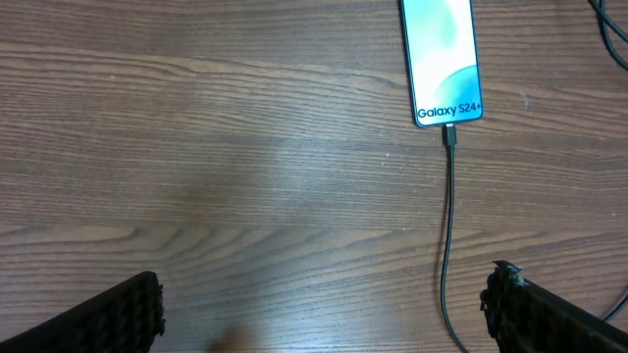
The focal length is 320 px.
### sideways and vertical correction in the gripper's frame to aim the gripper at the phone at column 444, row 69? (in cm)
right by 13.4 cm, up by 2.8 cm

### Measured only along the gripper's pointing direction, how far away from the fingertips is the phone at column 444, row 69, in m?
0.273 m

